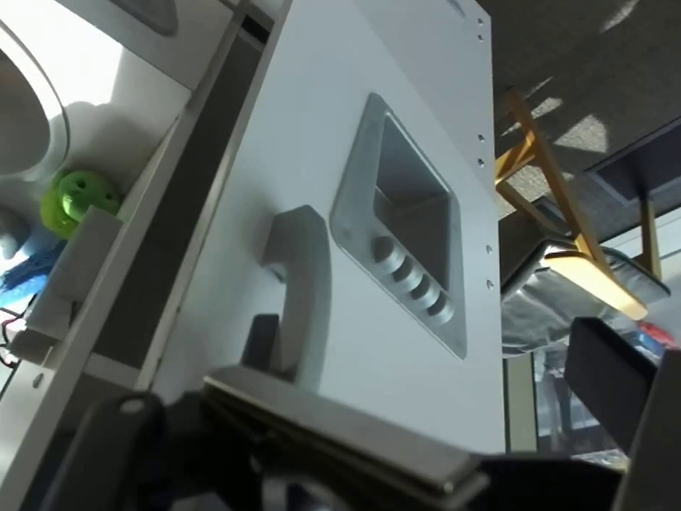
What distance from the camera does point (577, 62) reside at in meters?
1.51

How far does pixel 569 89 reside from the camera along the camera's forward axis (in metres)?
1.58

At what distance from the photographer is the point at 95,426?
0.09 m

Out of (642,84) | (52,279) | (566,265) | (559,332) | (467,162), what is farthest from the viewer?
(559,332)

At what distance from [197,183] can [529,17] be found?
1427 mm

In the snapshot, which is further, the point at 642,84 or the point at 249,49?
the point at 642,84

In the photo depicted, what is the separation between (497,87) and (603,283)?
64.6cm

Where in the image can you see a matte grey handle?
[312, 286]

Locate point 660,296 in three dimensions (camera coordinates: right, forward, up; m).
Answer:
(0.933, 1.588, -0.120)

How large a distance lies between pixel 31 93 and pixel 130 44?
0.09 meters

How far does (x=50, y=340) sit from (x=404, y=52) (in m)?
0.35

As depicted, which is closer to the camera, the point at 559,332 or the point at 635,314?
the point at 635,314

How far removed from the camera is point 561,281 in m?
1.61

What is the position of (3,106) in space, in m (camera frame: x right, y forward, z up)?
(-0.223, 0.349, 0.098)

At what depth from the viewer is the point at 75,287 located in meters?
0.24

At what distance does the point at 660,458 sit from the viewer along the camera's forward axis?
3.14 inches

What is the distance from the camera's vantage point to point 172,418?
0.11 m

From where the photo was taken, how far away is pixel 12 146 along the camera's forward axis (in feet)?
1.17
